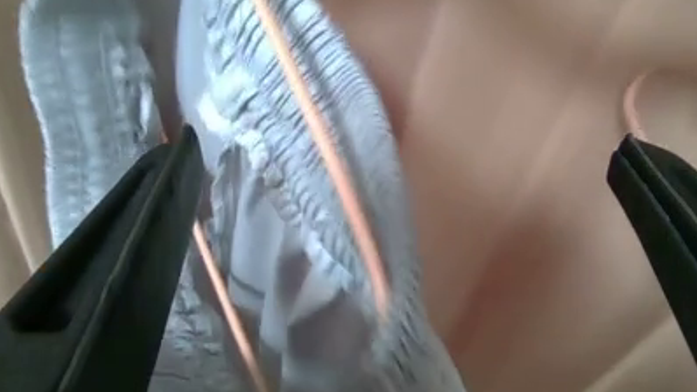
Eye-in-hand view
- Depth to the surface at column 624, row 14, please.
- 0.295m
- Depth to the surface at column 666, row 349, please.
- 0.498m
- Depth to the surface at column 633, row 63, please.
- 0.313m
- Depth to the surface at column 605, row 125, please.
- 0.346m
